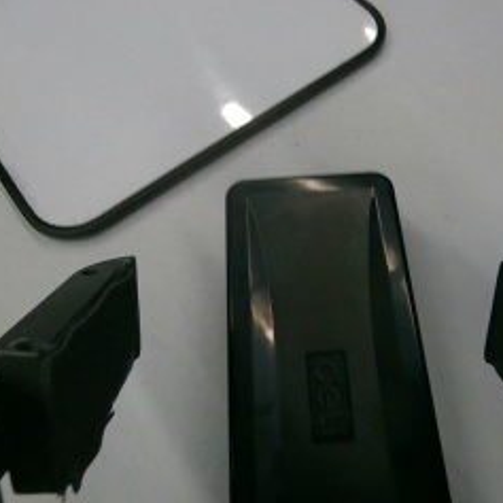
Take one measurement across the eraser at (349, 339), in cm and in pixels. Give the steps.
True size ≈ 4.8 cm
Edge pixels: (227, 341), (418, 338)
Apparent size = sqrt((418 - 227)^2 + (341 - 338)^2) = 191 px
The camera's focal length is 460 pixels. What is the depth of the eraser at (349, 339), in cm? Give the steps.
Distance from the camera = focal length * true size / apparent size = 460 * 4.8 / 191 = 11.6 cm
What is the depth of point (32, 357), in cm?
6.1
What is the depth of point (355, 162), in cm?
16.8
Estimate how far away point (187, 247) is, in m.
0.156
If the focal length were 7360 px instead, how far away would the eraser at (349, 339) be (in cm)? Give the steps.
Distance from the camera = focal length * true size / apparent size = 7360 * 4.8 / 191 = 185.0 cm
